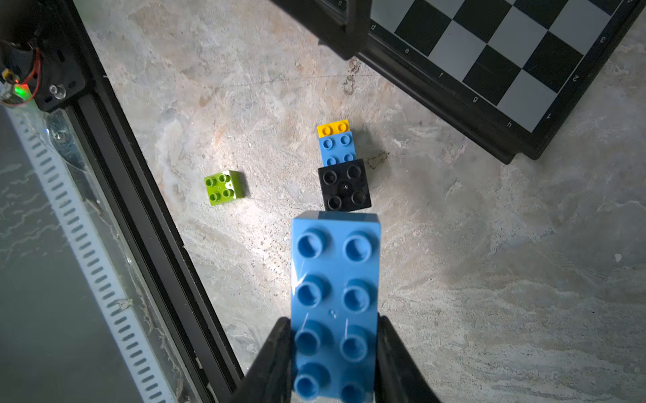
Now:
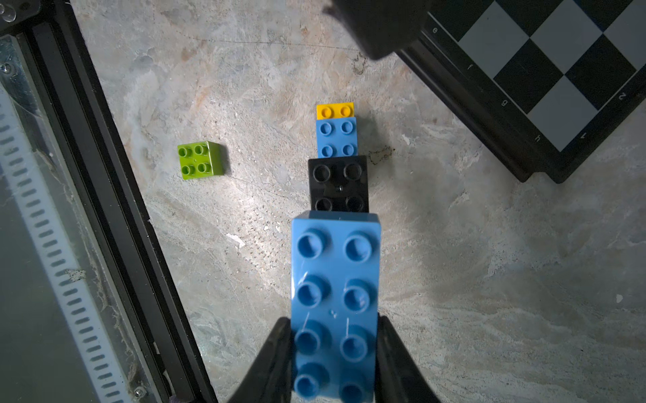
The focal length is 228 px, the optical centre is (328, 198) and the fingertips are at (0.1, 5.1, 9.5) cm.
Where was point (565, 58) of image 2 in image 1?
[520, 56]
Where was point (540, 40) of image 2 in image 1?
[496, 44]
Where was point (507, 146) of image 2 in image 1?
[486, 135]
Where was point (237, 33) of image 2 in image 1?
[243, 77]
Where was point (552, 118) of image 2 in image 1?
[519, 106]
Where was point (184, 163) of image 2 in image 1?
[211, 191]
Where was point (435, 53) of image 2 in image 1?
[409, 68]
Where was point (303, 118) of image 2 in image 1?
[306, 139]
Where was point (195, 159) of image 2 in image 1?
[219, 186]
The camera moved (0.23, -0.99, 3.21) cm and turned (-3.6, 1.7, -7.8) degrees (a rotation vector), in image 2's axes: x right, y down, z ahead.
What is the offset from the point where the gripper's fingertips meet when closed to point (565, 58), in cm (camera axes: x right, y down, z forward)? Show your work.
Same point in image 1: (520, 56)
Lens distortion: small, but non-square pixels can throw off triangulation
Depth ≈ 18.4 cm
Right of the camera ≈ 19.2 cm
Down from the camera ≈ -10.6 cm
From the fingertips = (right, down, depth) - fingertips = (19.2, -10.6, 18.4) - (0.1, 5.1, 9.5) = (19.1, -15.7, 8.9) cm
Between the fingers? no
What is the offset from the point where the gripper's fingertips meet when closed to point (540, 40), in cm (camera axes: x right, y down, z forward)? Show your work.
Same point in image 1: (496, 44)
Lens distortion: small, but non-square pixels can throw off triangulation
Depth ≈ 18.3 cm
Right of the camera ≈ 17.1 cm
Down from the camera ≈ -12.0 cm
From the fingertips = (right, down, depth) - fingertips = (17.1, -12.0, 18.3) - (0.1, 5.1, 9.5) = (17.0, -17.1, 8.8) cm
Between the fingers? no
